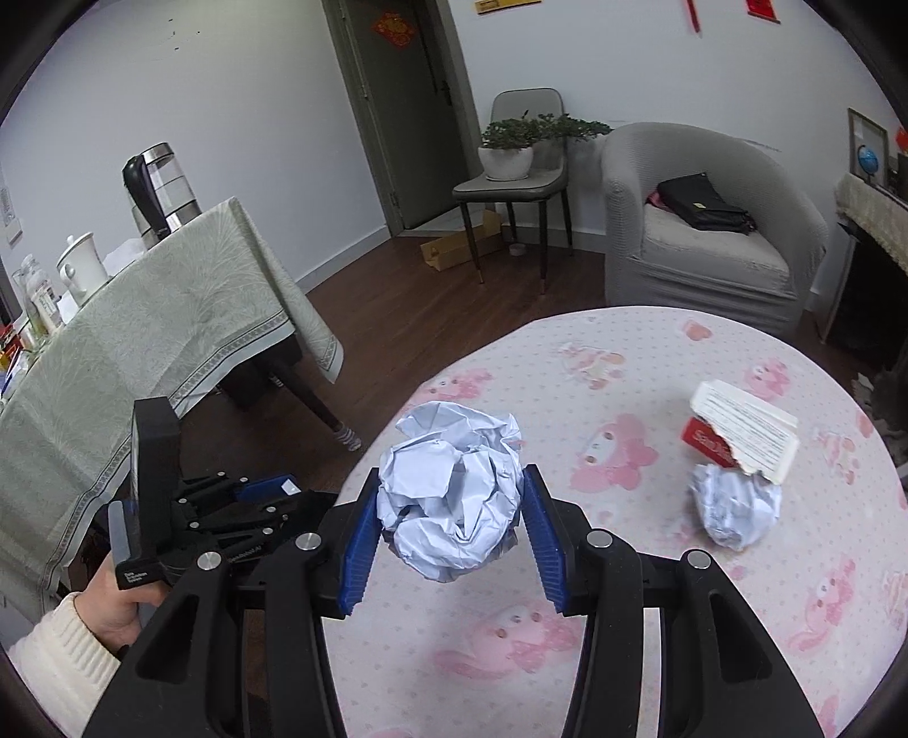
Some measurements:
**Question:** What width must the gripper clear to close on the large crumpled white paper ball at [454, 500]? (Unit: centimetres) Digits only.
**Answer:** 4.3

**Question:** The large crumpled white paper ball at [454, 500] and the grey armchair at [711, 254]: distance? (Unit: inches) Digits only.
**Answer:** 39.1

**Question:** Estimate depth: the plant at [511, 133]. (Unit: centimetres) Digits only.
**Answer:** 98.5

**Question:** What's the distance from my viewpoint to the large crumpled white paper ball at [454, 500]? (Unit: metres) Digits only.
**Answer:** 0.098

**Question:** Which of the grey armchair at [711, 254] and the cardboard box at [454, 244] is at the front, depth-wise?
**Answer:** grey armchair

